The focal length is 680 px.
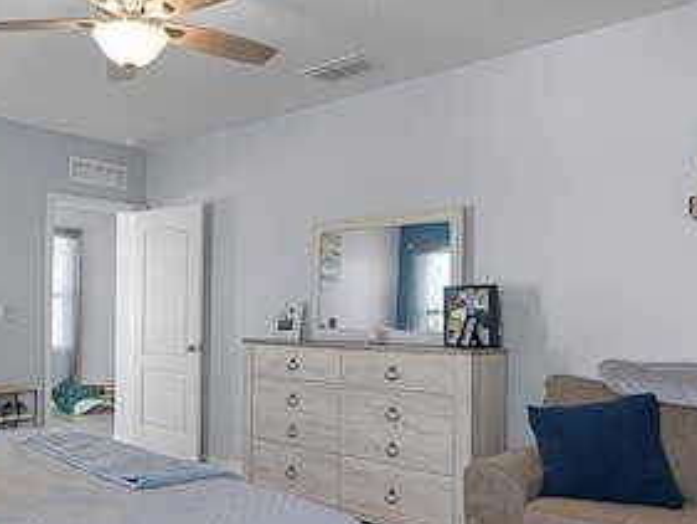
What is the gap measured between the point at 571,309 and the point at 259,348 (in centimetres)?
180

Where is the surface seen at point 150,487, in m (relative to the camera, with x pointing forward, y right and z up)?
(1.99, -0.62, -0.70)

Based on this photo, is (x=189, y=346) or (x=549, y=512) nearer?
(x=549, y=512)

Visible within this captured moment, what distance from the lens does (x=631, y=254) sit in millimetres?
3619

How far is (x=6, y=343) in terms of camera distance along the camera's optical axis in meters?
4.54

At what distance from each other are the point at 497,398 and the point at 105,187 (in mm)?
3478

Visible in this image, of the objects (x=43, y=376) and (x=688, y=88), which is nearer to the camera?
(x=688, y=88)

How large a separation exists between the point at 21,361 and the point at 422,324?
2.88m

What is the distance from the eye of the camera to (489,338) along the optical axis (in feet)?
12.5

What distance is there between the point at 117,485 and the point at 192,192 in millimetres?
3655

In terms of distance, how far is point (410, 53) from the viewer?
3.88m

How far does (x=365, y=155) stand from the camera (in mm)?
4506

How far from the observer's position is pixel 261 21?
10.8ft

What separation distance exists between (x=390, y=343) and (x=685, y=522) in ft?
5.94

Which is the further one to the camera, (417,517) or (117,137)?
(117,137)

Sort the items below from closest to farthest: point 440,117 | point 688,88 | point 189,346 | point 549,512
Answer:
point 549,512
point 688,88
point 440,117
point 189,346

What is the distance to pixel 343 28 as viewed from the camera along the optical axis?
348 cm

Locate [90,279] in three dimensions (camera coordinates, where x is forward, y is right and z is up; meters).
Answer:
(8.04, -3.23, -0.21)

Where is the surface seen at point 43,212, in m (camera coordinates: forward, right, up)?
(4.83, -2.32, 0.38)

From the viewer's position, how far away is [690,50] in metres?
3.54

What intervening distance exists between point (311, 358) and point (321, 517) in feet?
7.15

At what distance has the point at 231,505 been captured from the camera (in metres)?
1.86

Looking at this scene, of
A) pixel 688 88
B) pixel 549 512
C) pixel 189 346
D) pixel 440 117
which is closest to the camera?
pixel 549 512
